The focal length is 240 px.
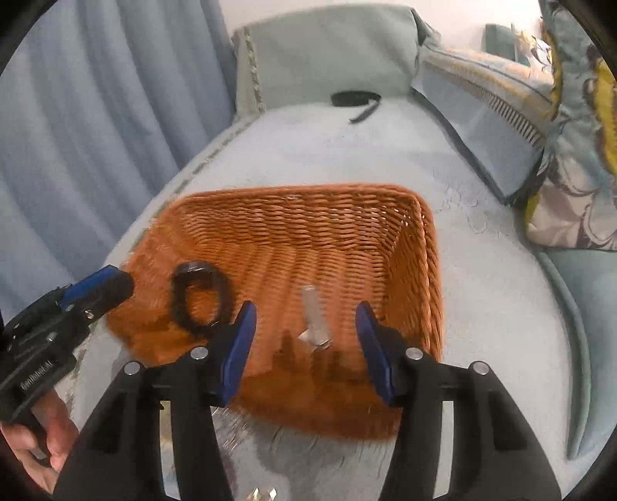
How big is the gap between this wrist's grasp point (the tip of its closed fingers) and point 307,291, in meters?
0.07

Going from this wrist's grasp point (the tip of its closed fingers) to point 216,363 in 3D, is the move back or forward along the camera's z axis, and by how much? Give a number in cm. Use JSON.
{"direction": "back", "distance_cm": 6.0}

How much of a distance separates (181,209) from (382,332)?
0.889 feet

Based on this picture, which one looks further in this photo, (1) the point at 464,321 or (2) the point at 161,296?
(2) the point at 161,296

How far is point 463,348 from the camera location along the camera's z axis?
154mm

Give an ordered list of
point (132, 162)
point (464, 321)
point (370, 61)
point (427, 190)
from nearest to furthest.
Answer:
point (464, 321) → point (427, 190) → point (132, 162) → point (370, 61)

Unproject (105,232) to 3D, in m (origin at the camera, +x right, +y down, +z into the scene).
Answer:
(-0.491, -0.044, 0.424)

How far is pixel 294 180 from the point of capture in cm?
36.6

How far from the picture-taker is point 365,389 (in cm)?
13.6

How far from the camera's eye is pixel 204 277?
18.5 cm

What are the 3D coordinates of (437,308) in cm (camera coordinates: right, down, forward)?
(7.4, 3.3, 11.8)

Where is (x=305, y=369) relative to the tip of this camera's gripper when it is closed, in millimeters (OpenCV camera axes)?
(-2, 51, 29)

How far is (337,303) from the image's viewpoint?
193 millimetres

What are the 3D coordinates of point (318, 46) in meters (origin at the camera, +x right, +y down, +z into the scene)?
(0.045, -0.795, 0.672)

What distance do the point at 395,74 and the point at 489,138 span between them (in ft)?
2.00

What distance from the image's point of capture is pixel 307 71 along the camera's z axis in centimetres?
74.3

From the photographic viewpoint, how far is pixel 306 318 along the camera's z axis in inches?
7.33

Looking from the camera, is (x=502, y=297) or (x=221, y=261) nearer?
(x=502, y=297)

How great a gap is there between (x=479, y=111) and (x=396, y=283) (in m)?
0.43

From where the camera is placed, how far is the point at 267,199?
23.7 centimetres

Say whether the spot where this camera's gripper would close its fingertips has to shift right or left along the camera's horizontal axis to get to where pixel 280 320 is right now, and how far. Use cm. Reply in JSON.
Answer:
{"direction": "left", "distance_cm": 2.3}

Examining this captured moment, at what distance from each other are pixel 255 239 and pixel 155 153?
57.3cm

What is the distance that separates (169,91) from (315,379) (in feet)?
2.75

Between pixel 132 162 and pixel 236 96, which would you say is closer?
pixel 132 162

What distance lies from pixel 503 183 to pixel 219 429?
0.46 metres

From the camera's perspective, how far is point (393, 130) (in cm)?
46.7

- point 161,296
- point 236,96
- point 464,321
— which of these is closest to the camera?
point 464,321
